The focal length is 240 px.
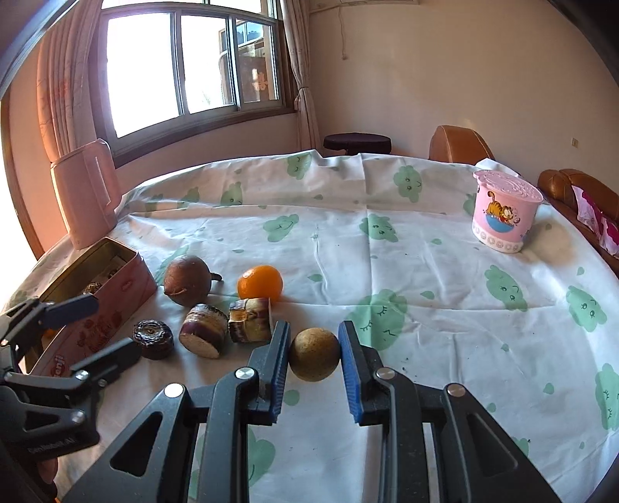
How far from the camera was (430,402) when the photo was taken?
0.064 meters

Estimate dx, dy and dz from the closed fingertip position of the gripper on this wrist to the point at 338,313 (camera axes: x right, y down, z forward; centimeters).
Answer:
(2.0, 0.1, 5.5)

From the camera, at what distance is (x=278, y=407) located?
0.239ft

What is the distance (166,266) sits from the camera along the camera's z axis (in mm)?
255

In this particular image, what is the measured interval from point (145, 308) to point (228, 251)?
118 mm

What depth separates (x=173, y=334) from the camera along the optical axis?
0.575 ft

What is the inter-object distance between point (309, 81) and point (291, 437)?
2554mm

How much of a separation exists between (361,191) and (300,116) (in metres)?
2.101

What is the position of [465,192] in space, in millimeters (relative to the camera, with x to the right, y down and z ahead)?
(244, -118, 307)

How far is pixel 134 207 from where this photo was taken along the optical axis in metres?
0.402

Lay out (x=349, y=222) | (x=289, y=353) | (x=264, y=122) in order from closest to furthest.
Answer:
(x=289, y=353) < (x=349, y=222) < (x=264, y=122)

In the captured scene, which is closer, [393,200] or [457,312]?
[457,312]

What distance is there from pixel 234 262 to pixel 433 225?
0.253 metres

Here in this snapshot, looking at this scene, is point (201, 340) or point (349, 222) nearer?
point (201, 340)

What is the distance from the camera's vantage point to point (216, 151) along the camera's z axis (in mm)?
1388

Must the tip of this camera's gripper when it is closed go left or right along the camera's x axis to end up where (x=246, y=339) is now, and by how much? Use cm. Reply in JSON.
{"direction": "left", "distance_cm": 4.7}

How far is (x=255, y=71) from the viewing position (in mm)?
1473

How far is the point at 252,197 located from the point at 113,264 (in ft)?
0.814

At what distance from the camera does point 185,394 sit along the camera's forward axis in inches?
2.51

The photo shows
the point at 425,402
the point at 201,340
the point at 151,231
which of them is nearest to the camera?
the point at 425,402

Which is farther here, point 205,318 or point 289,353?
point 205,318

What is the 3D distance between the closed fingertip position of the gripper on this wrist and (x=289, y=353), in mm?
25

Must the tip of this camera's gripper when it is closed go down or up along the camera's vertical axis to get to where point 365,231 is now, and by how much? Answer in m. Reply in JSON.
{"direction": "up", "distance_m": 0.078}

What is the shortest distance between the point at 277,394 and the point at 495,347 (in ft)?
0.569

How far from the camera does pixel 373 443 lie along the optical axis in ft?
0.342

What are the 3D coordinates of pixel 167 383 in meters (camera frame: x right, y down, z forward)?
(-0.110, 0.088, 0.140)

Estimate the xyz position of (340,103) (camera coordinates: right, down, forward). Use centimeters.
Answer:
(28.6, -165.3, 199.1)
